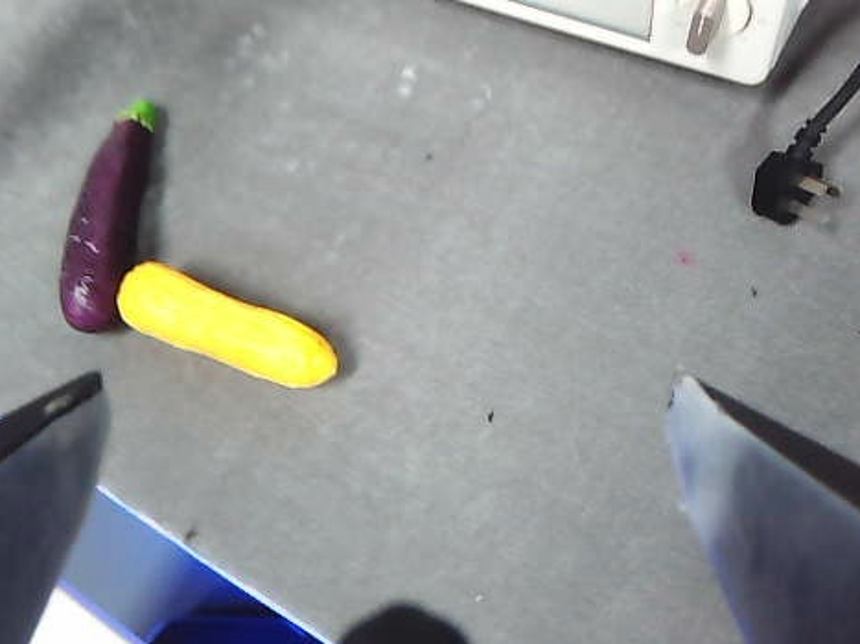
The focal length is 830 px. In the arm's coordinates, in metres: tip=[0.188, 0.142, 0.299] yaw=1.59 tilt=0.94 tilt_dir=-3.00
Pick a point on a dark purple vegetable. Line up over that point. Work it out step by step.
Dark purple vegetable: pixel (104, 225)
Going straight down, the gripper lands at: (483, 627)
Error right in the picture ≈ -0.207 m
Error up in the picture ≈ 0.209 m
Picture right, in the arm's axes = (cos(yaw), sin(yaw)) = (cos(1.59), sin(1.59)) = (-0.019, 1.000)
Picture up, in the arm's axes = (-sin(yaw), cos(yaw)) = (-1.000, -0.019)
Move = error right · picture right + error up · picture up = -0.207 · (-0.019, 1.000) + 0.209 · (-1.000, -0.019) = (-0.205, -0.211) m
Target = tip + move = (0.188, 0.142) + (-0.205, -0.211) = (-0.017, -0.069) m
Length of the move = √((-0.205)² + (-0.211)²) = 0.294 m
Lined up before the move (within 0.02 m)? 0.294 ≥ 0.02, so no
